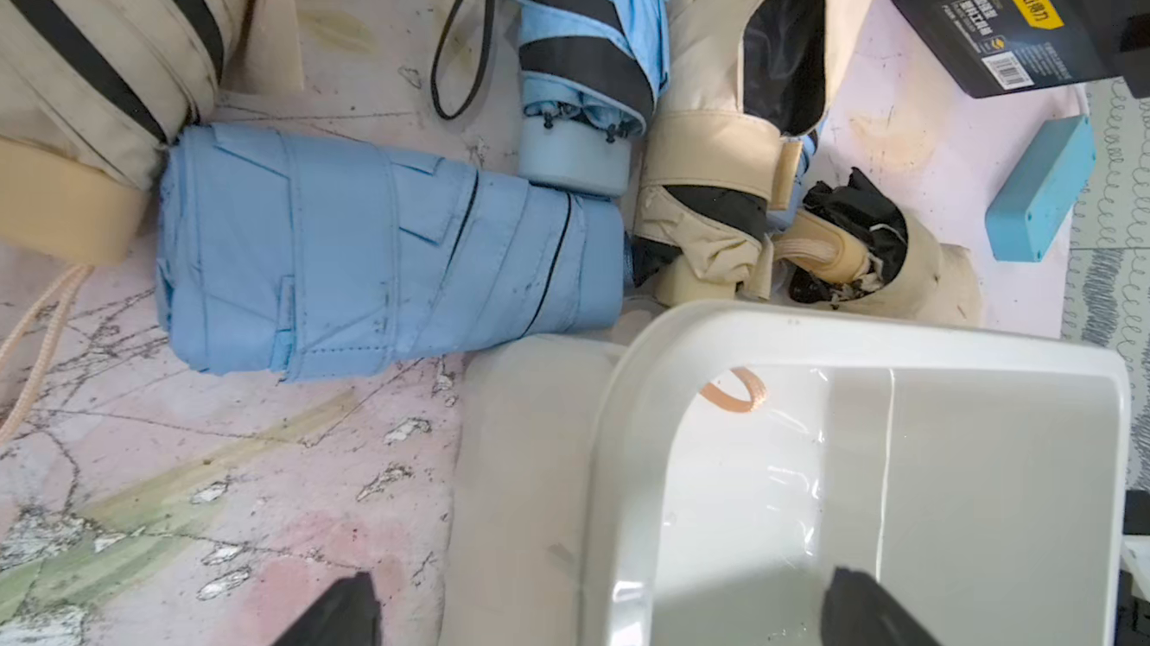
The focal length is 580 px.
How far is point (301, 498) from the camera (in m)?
0.211
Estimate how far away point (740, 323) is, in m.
0.123
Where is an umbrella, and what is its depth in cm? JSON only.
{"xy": [346, 256], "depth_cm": 17.7}
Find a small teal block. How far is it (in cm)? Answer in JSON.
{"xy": [1037, 199], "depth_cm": 48.2}
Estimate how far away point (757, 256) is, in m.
0.247
